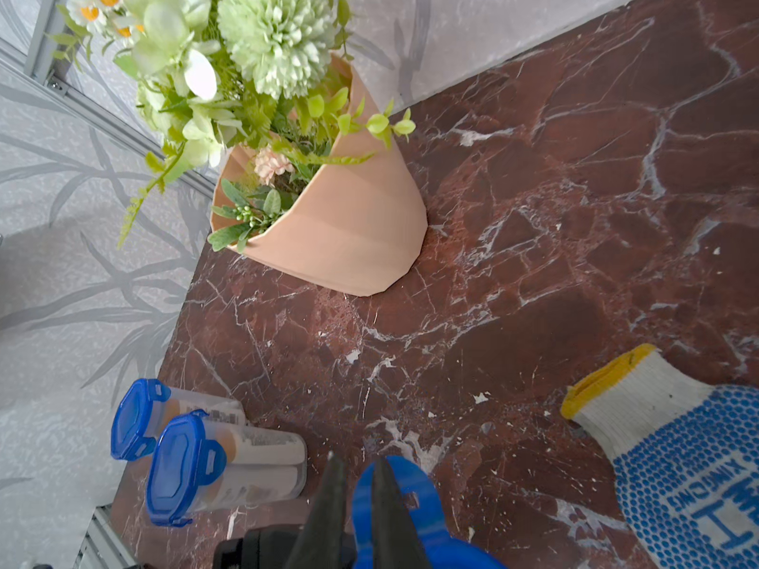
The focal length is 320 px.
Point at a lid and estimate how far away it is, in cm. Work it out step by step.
Location: (189, 459)
Edges: (150, 518), (204, 433)
Apparent span = √((204 - 150)² + (518 - 433)²) = 101 px
True span ≈ 8.4 cm
Distance = focal length · true span / apparent span = 320 · 8.4 / 101 = 26.6 cm
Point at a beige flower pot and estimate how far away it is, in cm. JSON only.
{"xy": [344, 242], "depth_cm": 29.5}
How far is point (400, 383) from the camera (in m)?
0.346
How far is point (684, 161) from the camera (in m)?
0.260
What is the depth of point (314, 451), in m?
0.383
